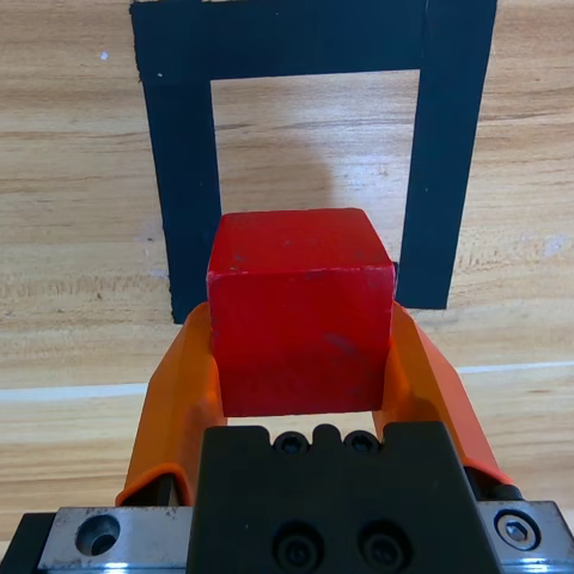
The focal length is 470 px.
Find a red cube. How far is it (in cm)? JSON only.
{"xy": [303, 280], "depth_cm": 10.0}
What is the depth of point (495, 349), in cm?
18.6
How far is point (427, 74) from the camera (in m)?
0.139
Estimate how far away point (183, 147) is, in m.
0.146
